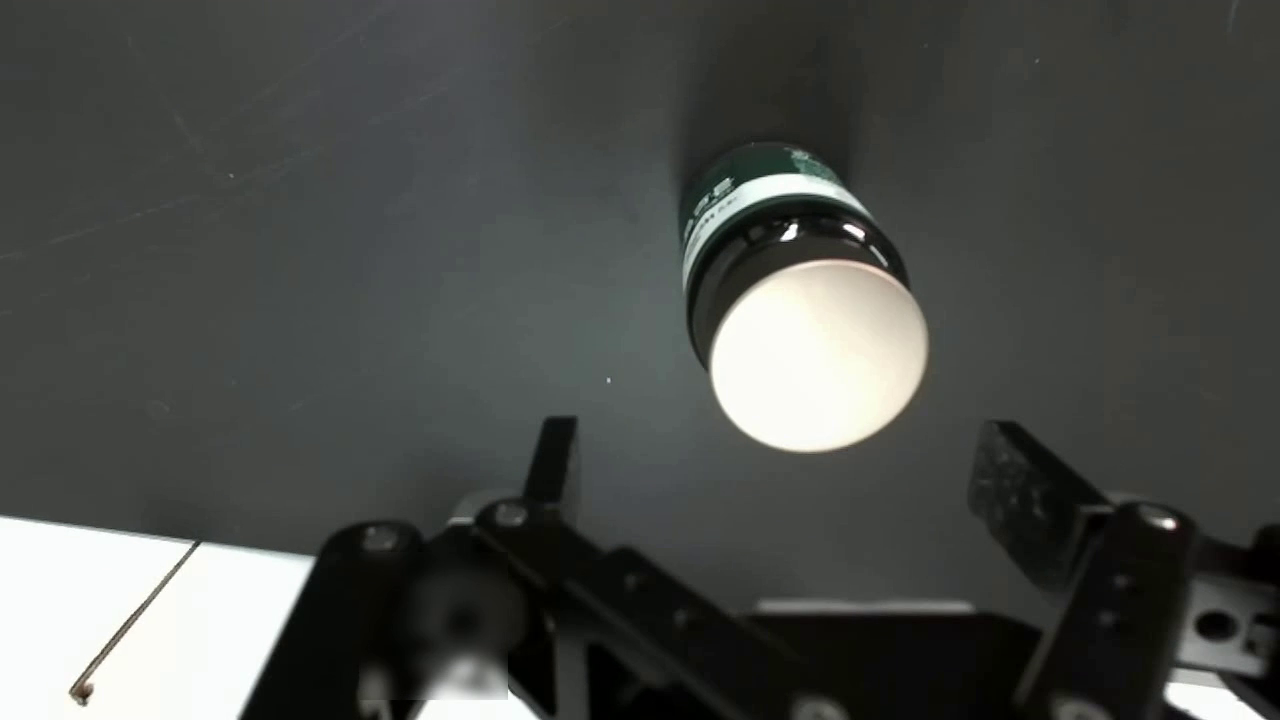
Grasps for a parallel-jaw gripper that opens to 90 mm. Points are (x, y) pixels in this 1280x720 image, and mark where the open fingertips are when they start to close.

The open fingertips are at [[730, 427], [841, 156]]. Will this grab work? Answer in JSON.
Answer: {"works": true}

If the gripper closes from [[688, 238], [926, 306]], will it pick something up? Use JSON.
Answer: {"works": true}

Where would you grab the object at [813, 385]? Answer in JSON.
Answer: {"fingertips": [[671, 352], [929, 253]]}

